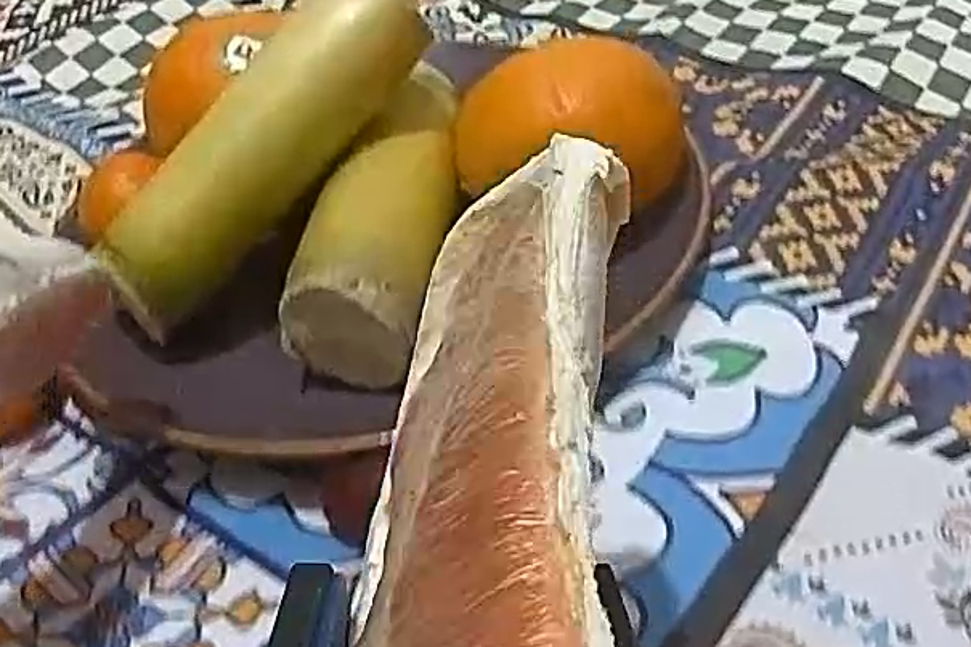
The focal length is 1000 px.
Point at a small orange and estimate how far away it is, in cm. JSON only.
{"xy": [607, 93], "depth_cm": 24.6}
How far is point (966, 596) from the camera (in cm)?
17.4
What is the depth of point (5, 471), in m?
0.24
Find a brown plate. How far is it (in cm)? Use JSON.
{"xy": [214, 390], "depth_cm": 25.0}
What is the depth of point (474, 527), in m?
0.09
